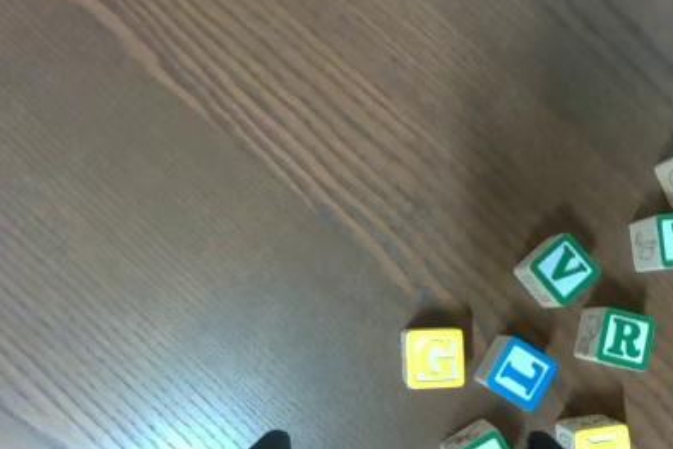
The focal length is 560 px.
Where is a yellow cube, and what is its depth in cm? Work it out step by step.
Location: (434, 353)
Edge pixels: (403, 359), (463, 359)
Size in the image = 463 - 403 = 60 px
Actual size ~ 3.1 cm
Depth = focal length * actual size / size in the image = 560 * 3.1 / 60 = 28.9 cm
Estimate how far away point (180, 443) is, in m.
0.304
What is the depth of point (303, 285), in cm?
31.8
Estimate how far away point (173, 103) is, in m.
0.319
